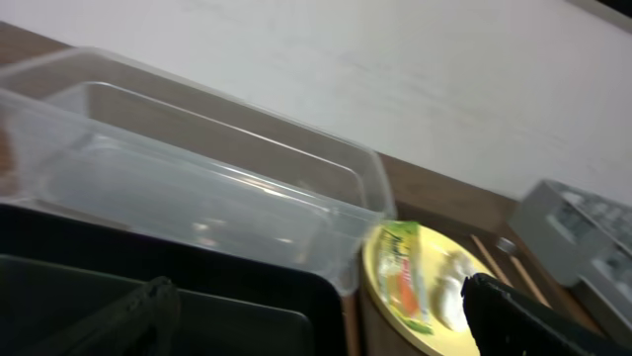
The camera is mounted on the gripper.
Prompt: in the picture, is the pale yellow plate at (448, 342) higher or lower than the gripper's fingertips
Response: Lower.

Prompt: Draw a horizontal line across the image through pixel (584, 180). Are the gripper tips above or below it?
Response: Below.

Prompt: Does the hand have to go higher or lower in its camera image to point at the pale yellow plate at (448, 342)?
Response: Down.

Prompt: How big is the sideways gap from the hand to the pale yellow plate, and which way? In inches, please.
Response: 4.9 in to the right.

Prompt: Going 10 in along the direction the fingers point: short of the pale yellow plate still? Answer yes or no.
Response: No.

